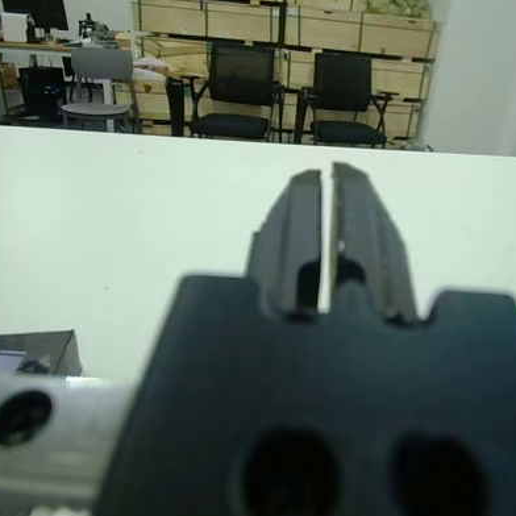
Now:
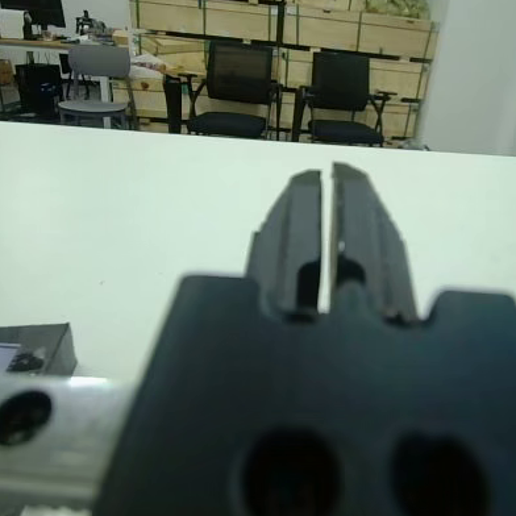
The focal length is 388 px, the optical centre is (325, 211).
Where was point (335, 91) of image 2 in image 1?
[336, 92]
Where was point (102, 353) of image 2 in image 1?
[106, 359]
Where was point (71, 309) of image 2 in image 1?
[74, 315]
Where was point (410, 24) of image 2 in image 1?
[411, 24]
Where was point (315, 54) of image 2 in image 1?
[317, 55]
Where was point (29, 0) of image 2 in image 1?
[32, 4]
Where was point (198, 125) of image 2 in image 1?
[200, 127]
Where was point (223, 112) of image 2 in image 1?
[225, 114]
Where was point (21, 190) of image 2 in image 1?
[25, 194]
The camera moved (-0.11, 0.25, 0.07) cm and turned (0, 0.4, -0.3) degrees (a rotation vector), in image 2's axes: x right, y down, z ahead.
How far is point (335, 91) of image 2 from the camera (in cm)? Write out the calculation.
Match in image 1: (336, 92)
Lens distortion: small
With the camera's turn undone = (336, 92) rotated by (0, -0.4, 0.3) degrees = (334, 92)
Parallax in x = 334 - 335 = -1 px, too small to triangulate
Estimated depth ≈ 214.6 cm
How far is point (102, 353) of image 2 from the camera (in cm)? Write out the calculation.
Match in image 1: (106, 359)
Lens distortion: small
With the camera's turn undone = (106, 359) rotated by (0, -0.4, 0.3) degrees = (102, 358)
Parallax in y = 358 - 353 = 5 px, too small to triangulate
Estimated depth ≈ 22.7 cm
